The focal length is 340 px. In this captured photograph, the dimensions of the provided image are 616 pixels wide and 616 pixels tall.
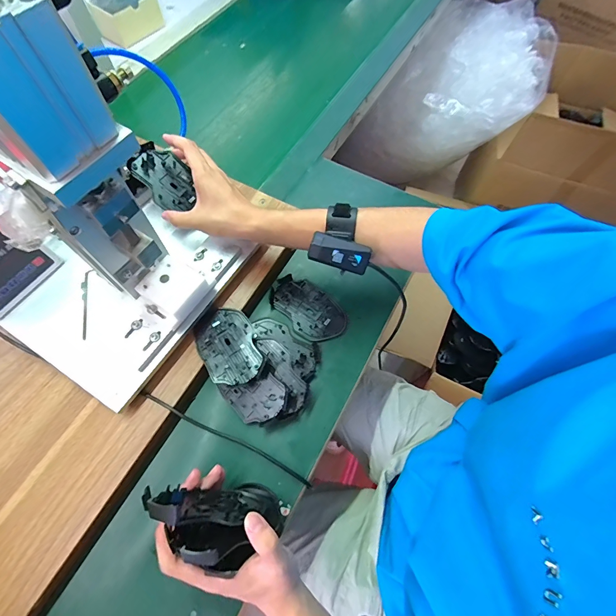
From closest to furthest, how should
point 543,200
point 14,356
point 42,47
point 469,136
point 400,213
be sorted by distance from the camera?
point 42,47 < point 400,213 < point 14,356 < point 469,136 < point 543,200

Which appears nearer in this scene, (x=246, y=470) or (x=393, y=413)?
(x=246, y=470)

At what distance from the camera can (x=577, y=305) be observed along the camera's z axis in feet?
0.89

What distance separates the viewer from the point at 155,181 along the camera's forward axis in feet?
1.53

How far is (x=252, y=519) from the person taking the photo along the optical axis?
30.1 centimetres

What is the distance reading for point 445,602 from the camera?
0.29m

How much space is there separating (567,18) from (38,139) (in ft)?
9.05

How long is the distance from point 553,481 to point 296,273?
1.283 feet

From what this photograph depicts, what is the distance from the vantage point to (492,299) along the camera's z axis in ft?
1.15

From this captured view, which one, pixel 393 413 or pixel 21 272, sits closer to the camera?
pixel 21 272

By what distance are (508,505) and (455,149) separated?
1212 mm

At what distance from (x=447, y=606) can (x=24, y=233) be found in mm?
463

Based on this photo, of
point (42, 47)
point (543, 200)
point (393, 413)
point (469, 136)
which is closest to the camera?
point (42, 47)

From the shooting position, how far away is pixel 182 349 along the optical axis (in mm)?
443

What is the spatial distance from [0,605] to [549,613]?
18.95 inches

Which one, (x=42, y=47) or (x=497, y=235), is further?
(x=497, y=235)

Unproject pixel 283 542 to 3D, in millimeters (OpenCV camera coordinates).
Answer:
(-37, 346, 505)

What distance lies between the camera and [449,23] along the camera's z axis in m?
1.03

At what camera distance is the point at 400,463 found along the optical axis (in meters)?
0.55

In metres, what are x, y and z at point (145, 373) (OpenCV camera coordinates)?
(-0.194, 0.078, 0.407)

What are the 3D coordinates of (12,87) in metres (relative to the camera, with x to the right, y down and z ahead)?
(-0.155, -0.115, 0.179)

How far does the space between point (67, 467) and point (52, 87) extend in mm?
386

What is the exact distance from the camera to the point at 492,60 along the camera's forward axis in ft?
3.47
